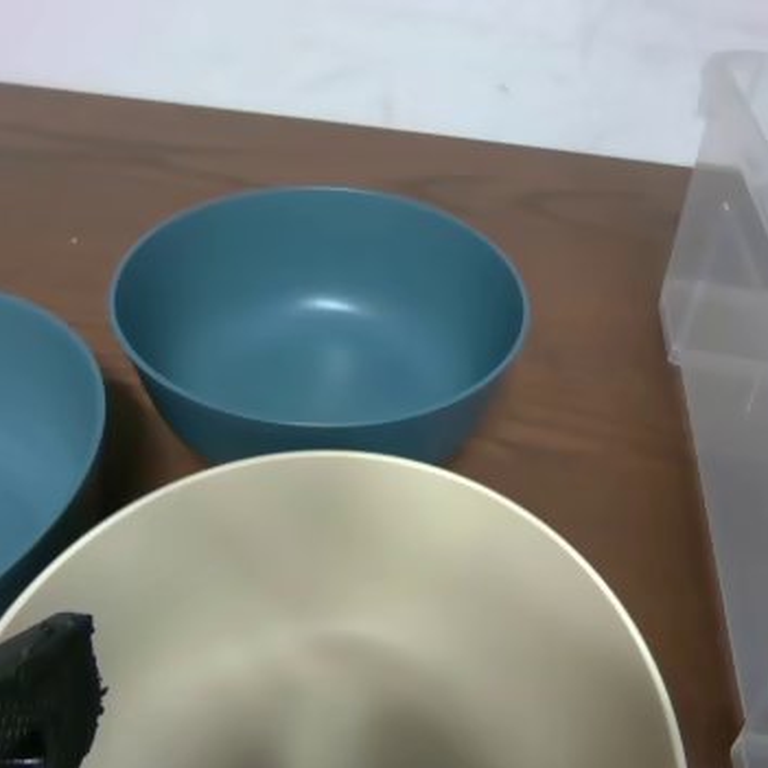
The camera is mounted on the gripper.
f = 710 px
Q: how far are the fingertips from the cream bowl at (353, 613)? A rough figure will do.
The gap is 14 cm.
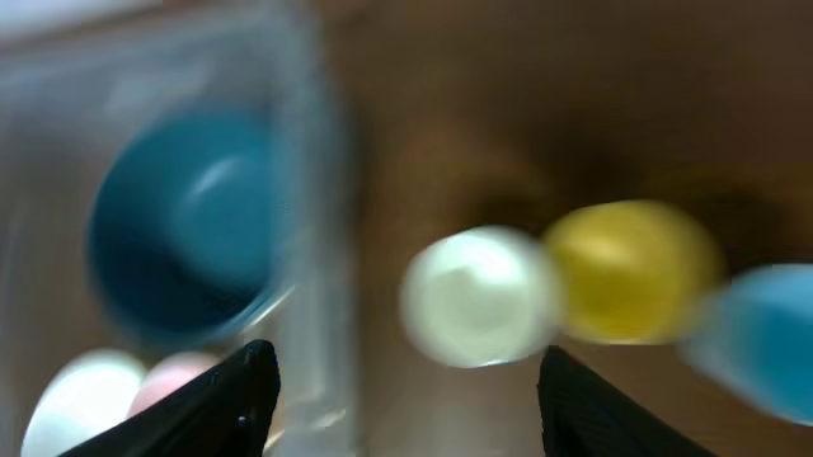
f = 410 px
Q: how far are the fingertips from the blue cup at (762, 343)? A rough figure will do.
The gap is 22 cm.
